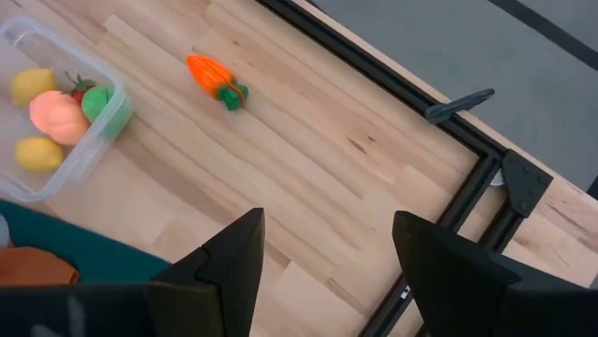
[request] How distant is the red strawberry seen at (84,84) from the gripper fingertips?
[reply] 40.6 centimetres
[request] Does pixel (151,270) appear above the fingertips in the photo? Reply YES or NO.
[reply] NO
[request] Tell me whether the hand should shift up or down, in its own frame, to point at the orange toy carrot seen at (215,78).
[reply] up
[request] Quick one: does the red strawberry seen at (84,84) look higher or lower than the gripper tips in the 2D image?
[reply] higher
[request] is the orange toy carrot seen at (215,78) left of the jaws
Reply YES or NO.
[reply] YES
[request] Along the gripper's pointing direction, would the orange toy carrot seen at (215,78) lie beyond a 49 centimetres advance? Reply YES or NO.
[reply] NO
